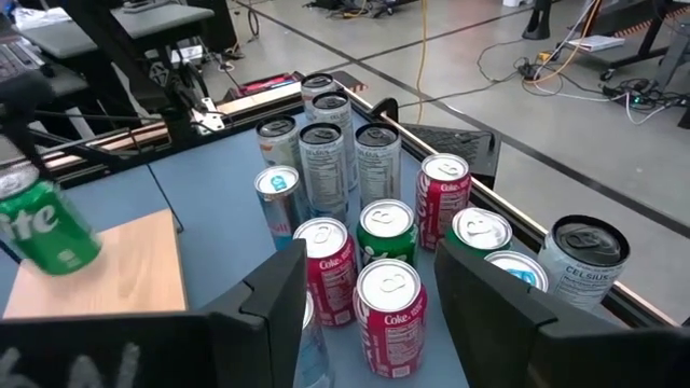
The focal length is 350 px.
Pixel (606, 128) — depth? Roughly 212.7 centimetres
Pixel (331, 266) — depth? Roughly 33.4 centimetres
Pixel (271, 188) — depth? Roughly 39.7 centimetres
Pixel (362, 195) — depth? Roughly 46.2 centimetres
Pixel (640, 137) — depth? Roughly 202.1 centimetres
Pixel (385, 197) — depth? Roughly 45.2 centimetres
